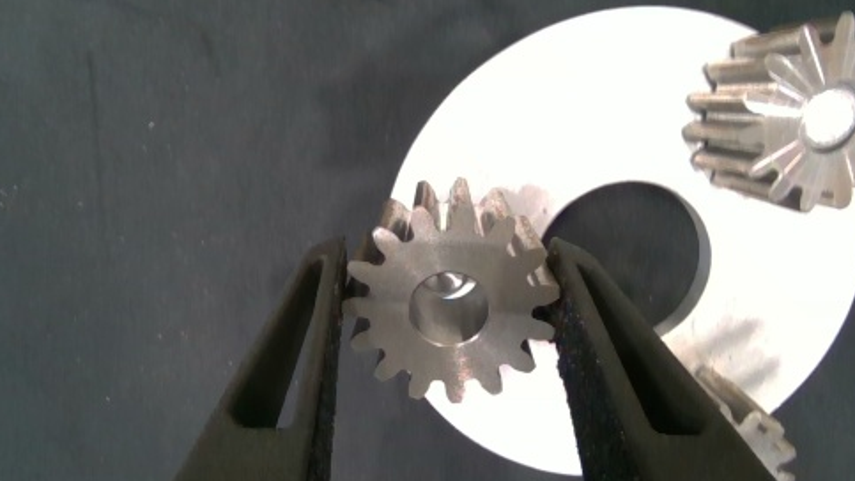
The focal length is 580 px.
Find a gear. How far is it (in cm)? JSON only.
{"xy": [434, 255], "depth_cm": 10.8}
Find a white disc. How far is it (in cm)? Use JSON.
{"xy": [556, 126], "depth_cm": 15.3}
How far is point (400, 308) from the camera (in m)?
0.11
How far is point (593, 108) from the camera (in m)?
0.15
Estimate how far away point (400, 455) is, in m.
0.19
